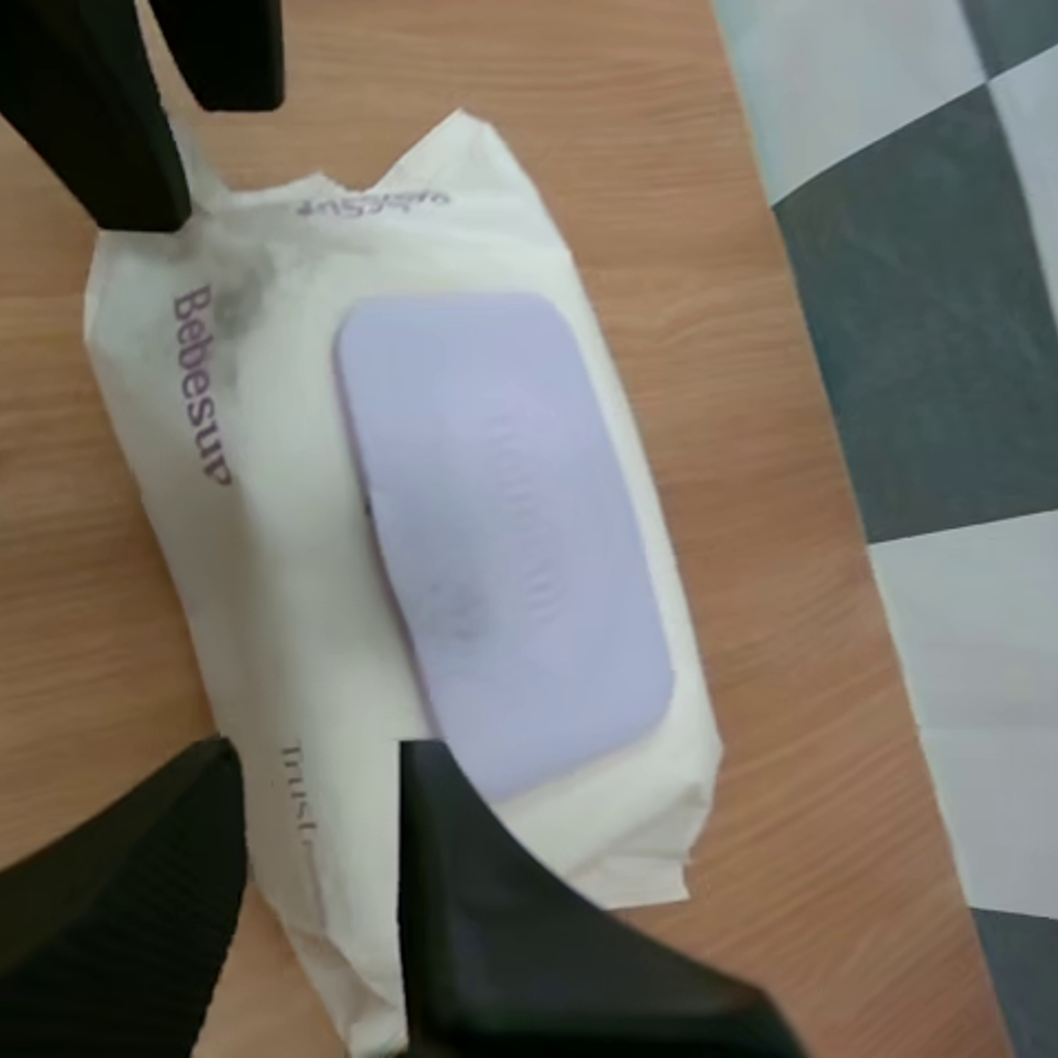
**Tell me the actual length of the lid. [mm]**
111

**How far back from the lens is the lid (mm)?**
190

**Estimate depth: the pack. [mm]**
180

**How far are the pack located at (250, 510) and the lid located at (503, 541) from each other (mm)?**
56

